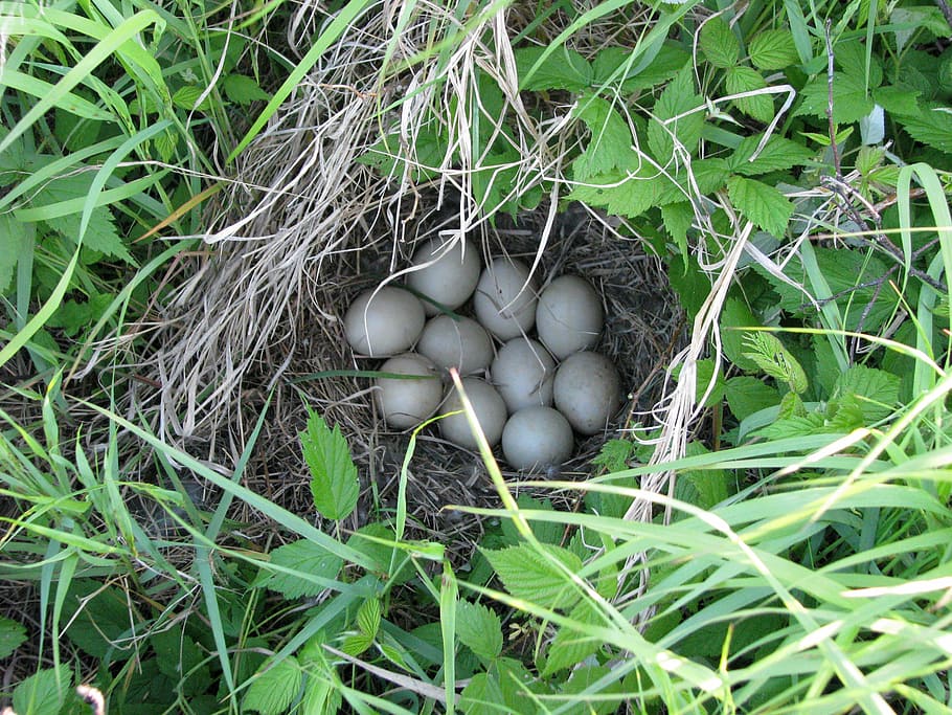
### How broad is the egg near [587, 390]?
1.6 inches

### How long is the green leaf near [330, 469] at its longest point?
2.2 inches

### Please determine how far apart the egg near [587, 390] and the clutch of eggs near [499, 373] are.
2.7 inches

